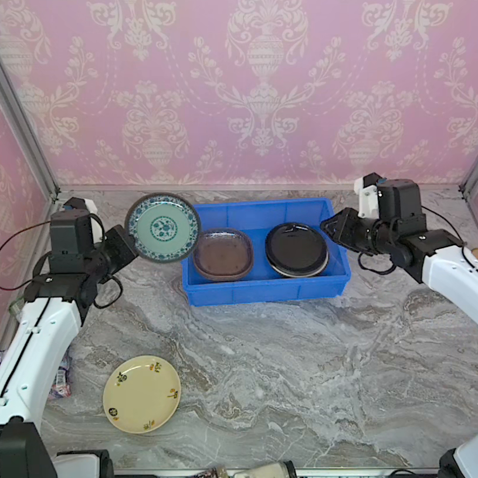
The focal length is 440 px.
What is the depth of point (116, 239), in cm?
74.4
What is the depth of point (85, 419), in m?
0.847
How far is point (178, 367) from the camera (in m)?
0.908
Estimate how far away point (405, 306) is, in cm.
99.6
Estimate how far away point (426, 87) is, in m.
1.029
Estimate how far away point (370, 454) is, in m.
0.802
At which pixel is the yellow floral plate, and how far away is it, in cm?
(141, 393), 86.8 cm
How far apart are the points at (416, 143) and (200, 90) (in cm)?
58.9
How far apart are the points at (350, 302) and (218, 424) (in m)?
0.400
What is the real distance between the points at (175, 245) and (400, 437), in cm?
56.5
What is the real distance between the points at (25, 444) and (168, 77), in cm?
81.8
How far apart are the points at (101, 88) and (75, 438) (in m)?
0.761
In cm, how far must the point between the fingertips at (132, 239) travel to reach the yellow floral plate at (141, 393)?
30.9
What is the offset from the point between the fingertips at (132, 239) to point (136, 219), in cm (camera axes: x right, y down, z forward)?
0.2, -4.1, 2.1
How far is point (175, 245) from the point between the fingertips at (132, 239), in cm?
8.3
